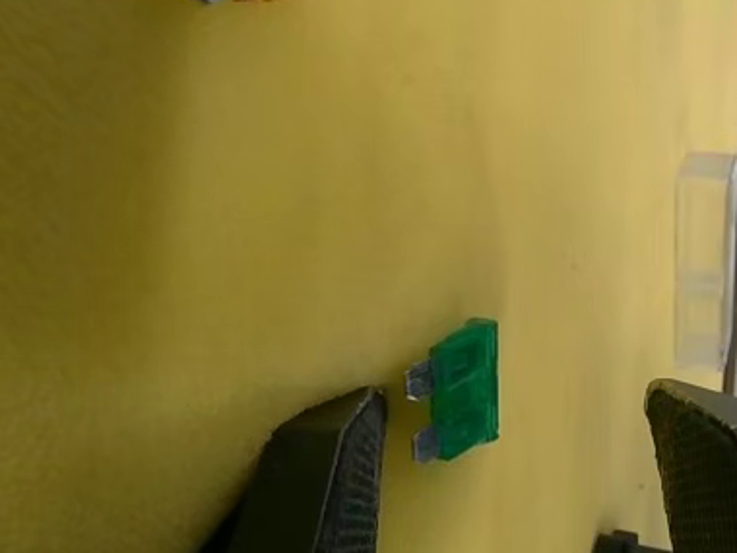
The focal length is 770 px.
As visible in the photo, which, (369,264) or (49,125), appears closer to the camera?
(49,125)

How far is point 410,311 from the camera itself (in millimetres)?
101

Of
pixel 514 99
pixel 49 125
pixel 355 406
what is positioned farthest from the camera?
pixel 514 99

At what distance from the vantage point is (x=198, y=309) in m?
0.068

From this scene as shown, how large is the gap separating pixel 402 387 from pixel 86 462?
0.159 ft

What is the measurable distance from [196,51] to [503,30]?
0.071 m

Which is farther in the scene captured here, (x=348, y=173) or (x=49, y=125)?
(x=348, y=173)

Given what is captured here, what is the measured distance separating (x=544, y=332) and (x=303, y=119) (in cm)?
8.4

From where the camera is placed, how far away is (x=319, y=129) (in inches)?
3.26

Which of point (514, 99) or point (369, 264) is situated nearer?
point (369, 264)

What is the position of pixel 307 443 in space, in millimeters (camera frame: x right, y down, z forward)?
(-6, 16, 72)

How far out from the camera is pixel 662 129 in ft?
0.865

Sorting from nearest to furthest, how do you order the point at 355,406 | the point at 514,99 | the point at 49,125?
the point at 49,125, the point at 355,406, the point at 514,99

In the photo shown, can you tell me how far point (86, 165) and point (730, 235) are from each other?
0.288m

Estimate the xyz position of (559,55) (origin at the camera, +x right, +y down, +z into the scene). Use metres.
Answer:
(0.038, -0.043, 0.151)

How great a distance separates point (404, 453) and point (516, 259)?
0.048 meters

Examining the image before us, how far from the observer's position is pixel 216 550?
67 mm

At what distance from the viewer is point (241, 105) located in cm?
7.3

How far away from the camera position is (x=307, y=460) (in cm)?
6.9

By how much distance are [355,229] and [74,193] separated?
37 millimetres

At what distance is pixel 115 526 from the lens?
0.200 feet

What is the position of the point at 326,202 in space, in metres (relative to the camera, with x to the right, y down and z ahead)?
(-0.004, -0.008, 0.084)

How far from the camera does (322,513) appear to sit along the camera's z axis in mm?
63
